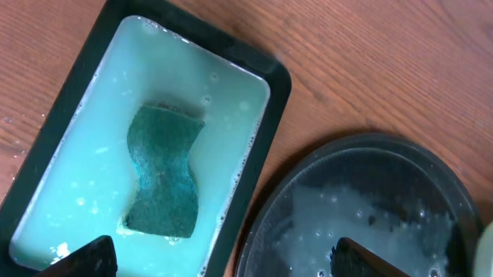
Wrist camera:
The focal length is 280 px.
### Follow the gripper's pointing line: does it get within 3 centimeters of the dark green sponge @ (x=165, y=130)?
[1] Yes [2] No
2

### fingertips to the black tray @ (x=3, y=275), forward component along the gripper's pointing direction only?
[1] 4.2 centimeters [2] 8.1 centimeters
2

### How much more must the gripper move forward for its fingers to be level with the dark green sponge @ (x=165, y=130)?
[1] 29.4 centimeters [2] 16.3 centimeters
2

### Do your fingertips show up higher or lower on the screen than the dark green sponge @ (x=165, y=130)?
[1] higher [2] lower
2

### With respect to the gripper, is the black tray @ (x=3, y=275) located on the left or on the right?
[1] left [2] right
1

